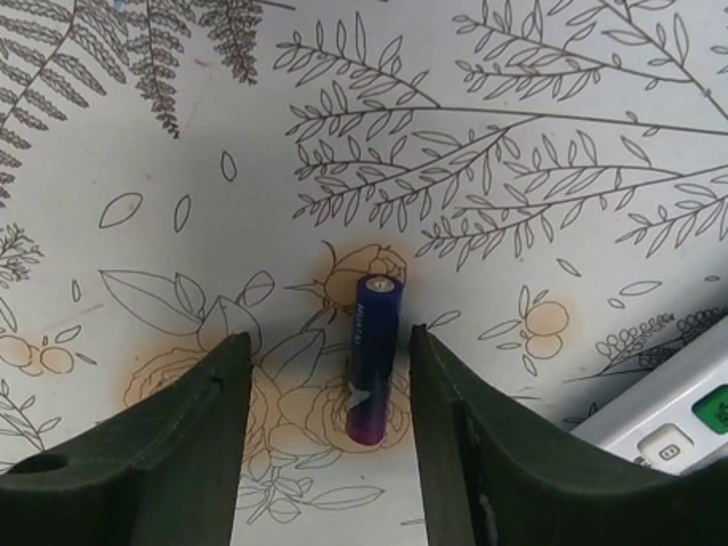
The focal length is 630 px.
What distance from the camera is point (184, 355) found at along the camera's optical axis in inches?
5.97

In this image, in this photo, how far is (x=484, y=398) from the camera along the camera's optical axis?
10.3cm

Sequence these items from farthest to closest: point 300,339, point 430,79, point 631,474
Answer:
point 300,339 > point 430,79 > point 631,474

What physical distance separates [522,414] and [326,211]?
61 mm

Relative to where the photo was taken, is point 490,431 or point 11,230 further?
point 11,230

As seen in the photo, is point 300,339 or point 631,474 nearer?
point 631,474

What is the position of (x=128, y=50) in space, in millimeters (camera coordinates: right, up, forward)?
(-45, 43, 118)

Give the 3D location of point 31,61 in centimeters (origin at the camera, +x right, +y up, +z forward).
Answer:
(-6.5, 4.1, 11.8)

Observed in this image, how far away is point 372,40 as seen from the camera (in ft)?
0.389

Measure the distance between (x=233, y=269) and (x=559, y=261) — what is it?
2.88 inches

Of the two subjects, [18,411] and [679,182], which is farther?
[18,411]

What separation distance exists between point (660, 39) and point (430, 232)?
5.8 cm

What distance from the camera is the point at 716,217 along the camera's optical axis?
5.45 inches

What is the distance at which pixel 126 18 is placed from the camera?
115 millimetres

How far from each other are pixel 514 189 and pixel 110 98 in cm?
8.5

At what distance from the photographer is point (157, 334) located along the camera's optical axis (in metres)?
0.149

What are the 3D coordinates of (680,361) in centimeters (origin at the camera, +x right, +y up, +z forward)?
(7.0, -2.0, 14.2)

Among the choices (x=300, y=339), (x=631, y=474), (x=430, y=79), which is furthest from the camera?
(x=300, y=339)

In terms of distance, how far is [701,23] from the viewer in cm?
11.9

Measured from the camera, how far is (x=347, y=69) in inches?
4.76

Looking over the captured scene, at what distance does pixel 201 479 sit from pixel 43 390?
87mm

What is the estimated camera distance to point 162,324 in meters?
0.148

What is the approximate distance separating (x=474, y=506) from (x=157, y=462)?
40 millimetres
